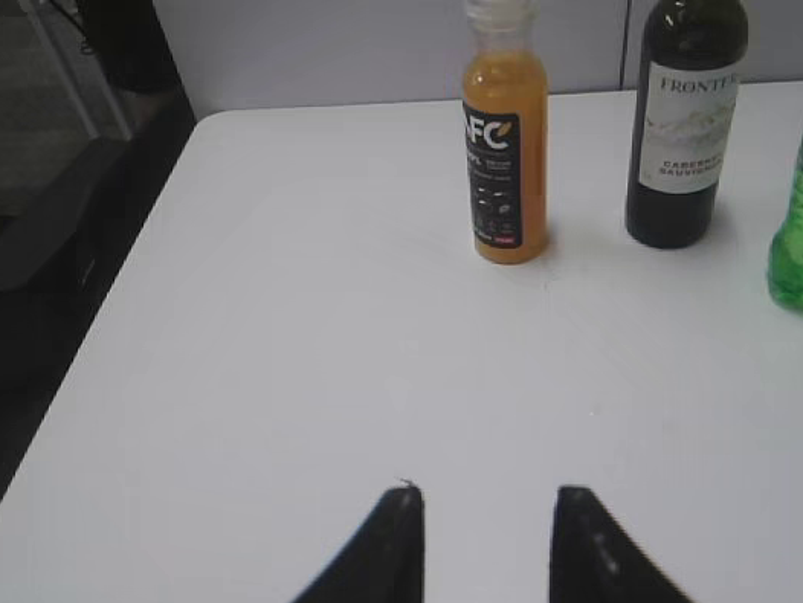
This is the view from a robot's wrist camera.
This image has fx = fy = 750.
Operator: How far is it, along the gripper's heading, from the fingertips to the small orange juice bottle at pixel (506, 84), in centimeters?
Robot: 35.5 centimeters
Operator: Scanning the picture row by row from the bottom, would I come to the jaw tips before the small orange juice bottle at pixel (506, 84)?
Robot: yes
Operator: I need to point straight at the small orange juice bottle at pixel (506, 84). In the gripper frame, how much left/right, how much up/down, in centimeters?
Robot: 1.5 centimeters to the right, then 6.2 centimeters up
